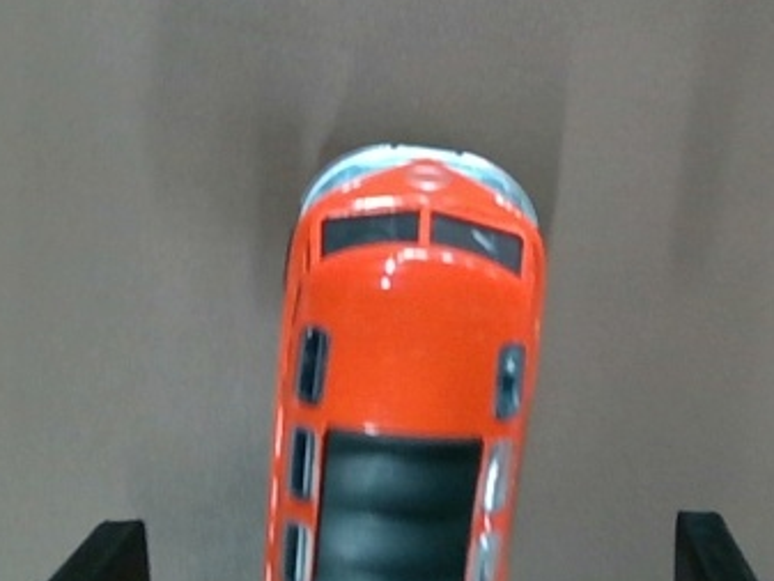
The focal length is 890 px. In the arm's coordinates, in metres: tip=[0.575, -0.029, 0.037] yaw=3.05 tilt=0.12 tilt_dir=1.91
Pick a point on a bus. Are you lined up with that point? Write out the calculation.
Bus: at (403, 465)
Spot straight below the gripper: (417, 534)
Error right in the picture: about -0.003 m
Error up in the picture: about 0.018 m
Picture right, in the arm's axes = (cos(yaw), sin(yaw)) = (cos(3.05), sin(3.05)) = (-0.996, 0.091)
Picture up, in the arm's axes = (-sin(yaw), cos(yaw)) = (-0.091, -0.996)
Move = error right * picture right + error up * picture up = -0.003 * (-0.996, 0.091) + 0.018 * (-0.091, -0.996) = (0.001, -0.018) m
Goal = tip + move = (0.575, -0.029) + (0.001, -0.018) = (0.576, -0.047) m
Length of the move = sqrt(0.001^2 + (-0.018)^2) = 0.018 m
Lined up (within 0.02 m)? 0.018 < 0.02, so yes
